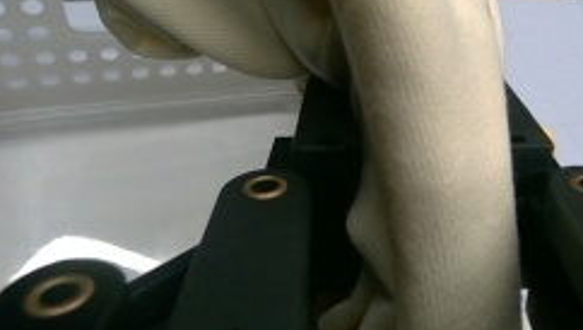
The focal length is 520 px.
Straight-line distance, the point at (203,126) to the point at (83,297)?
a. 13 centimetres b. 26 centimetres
b. 26 centimetres
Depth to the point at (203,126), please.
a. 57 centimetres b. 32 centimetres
b. 32 centimetres
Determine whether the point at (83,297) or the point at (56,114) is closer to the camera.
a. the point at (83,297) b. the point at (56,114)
a. the point at (83,297)
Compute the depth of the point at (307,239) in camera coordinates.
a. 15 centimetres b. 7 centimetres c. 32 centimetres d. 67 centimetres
b. 7 centimetres
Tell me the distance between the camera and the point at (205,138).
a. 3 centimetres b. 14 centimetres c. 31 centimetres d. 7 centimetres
c. 31 centimetres
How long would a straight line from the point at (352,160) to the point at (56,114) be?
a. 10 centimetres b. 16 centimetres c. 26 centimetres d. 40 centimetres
c. 26 centimetres
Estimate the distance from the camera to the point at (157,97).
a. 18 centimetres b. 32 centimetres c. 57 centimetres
b. 32 centimetres
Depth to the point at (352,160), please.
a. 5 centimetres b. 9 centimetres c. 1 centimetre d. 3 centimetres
b. 9 centimetres
